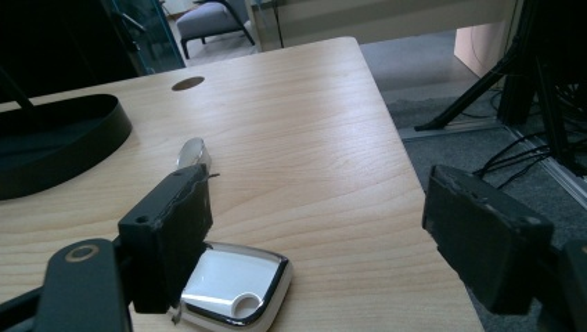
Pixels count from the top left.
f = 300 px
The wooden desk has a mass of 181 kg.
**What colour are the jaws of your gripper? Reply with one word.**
Black

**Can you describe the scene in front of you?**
I'm looking across a light wooden desk, with my two dark gripper jaws in the foreground. A white and silver device lies between them near the bottom, with a small shiny object just beyond it and a black curved tray-like item at the left. Past the desk there is a carpeted floor with black cables and part of a chair.

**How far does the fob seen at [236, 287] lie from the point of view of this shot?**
~14.1 cm.

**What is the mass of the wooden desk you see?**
181 kg

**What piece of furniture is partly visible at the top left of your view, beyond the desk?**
A chair

